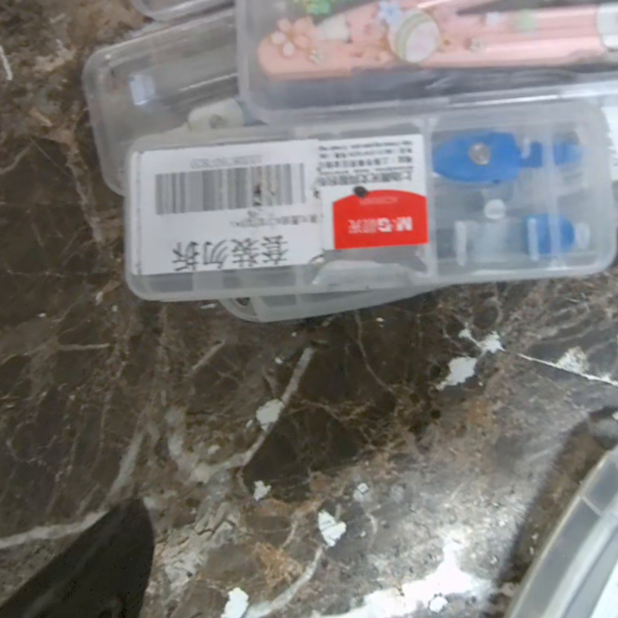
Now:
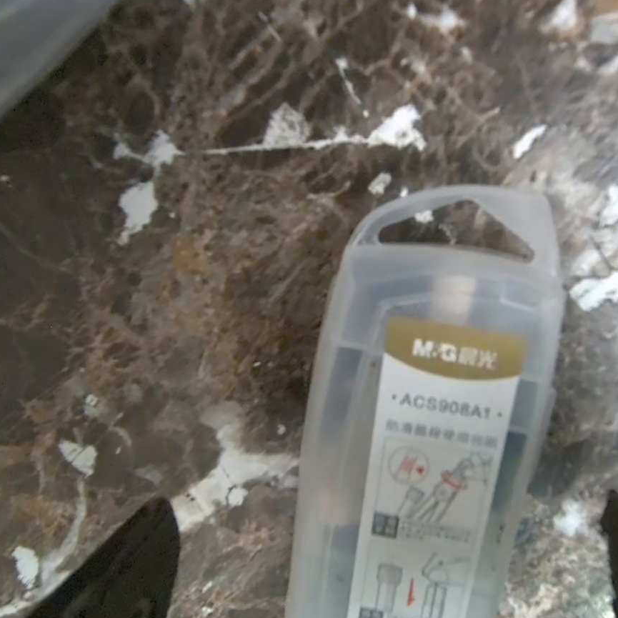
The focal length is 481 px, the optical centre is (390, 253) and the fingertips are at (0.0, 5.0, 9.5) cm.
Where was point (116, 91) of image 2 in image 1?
[478, 300]
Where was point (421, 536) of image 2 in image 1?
out of view
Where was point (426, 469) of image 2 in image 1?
out of view
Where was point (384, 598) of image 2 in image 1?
out of view
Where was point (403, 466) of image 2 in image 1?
out of view
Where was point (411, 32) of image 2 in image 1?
out of view
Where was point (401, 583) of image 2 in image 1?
out of view
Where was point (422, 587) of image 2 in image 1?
out of view
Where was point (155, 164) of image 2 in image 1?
[483, 349]
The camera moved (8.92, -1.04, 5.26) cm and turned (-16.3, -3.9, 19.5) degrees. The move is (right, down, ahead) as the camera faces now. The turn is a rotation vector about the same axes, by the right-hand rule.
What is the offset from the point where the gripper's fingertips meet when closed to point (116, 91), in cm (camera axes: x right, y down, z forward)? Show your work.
Match in image 1: (478, 300)
Lens distortion: small
Without the rotation = (478, 300) rotated by (16.3, 3.9, -19.5) degrees = (502, 125)
Shift in x = 502 − 116 = 386 px
Pixels from centre = 502 − 390 = 112 px
Depth = (focal length × move right − pixels from centre × move ahead) / shift = (481 × 8.92 − 112 × 5.26) / 386 = (4290.52 − 589.12) / 386 = 3701.4 / 386 = 9.6 cm
Right of the camera ≈ -5.5 cm
Down from the camera ≈ -3.0 cm
Offset = (right, down, depth) − fingertips = (-5.5, -3.0, 9.6) − (0.0, 5.0, 9.5) = (-5.5, -8.0, 0.1) cm
Would closing now pinch that exact spot? no
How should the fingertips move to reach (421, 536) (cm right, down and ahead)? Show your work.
Match in image 1: out of view, so can't triangulate
Estimated depth ≈ 9.5 cm
Right of the camera ≈ 0.6 cm
Down from the camera ≈ 5.3 cm
Offset = (right, down, depth) − fingertips = (0.6, 5.3, 9.5) − (0.0, 5.0, 9.5) = (0.6, 0.3, 0.0) cm
Would closing now pinch that exact spot? yes
